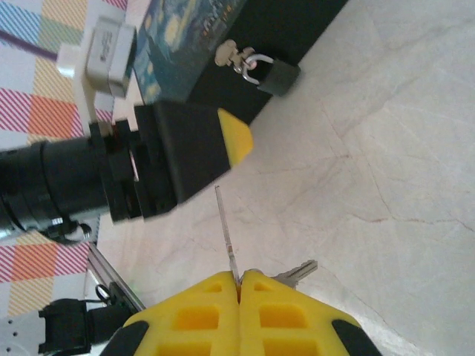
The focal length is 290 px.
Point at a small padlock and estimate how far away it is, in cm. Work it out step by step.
Position in the image: (283, 74)
Opposite edges: (264, 91), (275, 58)
Span in pixels = sqrt((275 - 264)^2 + (91 - 58)^2) = 35 px
Real span ≈ 2.9 cm
Distance = focal length * real span / span in pixels = 290 * 2.9 / 35 = 24.0 cm
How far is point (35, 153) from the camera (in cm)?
17.3
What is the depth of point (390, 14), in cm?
21.1
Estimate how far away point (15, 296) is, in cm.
68.6
